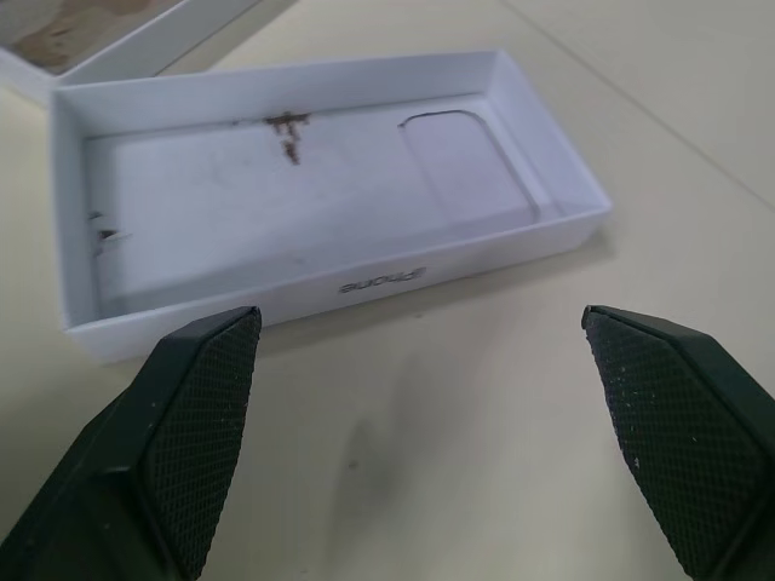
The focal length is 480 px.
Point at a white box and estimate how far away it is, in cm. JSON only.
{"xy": [328, 194], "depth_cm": 20.2}
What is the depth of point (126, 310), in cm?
15.6
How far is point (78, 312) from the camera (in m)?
0.14
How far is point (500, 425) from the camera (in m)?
0.16
